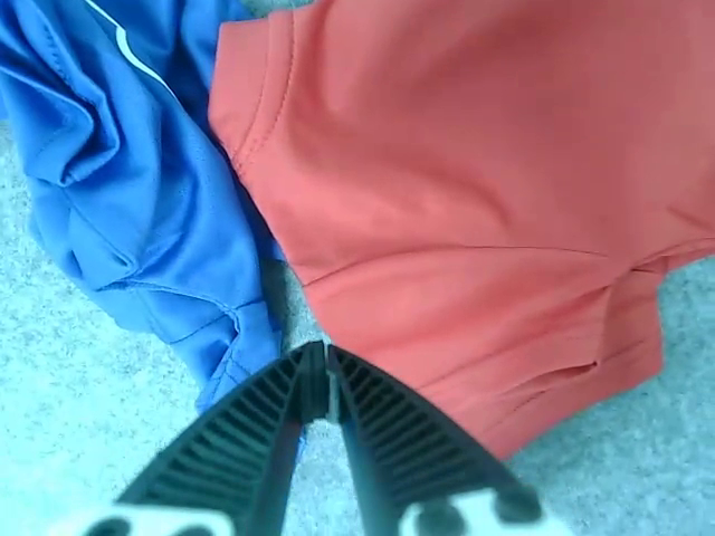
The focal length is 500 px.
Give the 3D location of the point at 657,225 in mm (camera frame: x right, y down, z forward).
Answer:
(123, -18, 206)

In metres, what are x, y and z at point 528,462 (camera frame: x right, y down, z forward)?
(0.085, 0.095, 0.248)

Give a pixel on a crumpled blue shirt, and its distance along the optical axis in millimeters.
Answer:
(123,168), 162 millimeters

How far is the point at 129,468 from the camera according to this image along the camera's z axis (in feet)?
0.86

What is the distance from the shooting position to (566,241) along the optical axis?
20.7 cm

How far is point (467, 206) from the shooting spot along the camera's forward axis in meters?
0.20

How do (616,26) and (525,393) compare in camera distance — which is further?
(525,393)

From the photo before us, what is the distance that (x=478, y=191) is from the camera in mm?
203

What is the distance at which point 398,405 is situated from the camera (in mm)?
103

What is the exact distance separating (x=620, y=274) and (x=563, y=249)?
2.6cm

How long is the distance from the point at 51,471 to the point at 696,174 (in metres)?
0.34

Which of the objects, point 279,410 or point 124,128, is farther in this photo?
point 124,128

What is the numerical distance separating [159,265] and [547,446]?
0.20 metres

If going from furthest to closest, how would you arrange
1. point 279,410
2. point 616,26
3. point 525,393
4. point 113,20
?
point 525,393
point 616,26
point 113,20
point 279,410

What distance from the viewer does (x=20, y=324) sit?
245 mm

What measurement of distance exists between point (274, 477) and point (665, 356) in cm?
21.2

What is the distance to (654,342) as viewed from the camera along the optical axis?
221 millimetres

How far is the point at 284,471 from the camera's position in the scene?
10.0 cm
